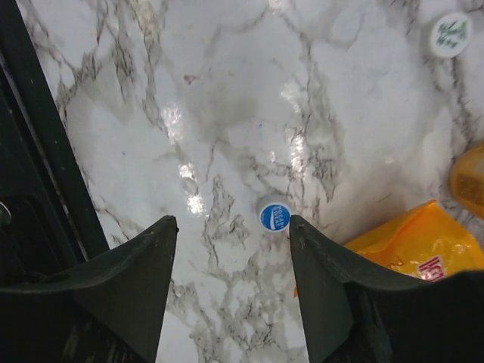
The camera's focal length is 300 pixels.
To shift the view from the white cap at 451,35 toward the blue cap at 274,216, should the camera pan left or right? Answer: Left
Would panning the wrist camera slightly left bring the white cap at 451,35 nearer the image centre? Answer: No
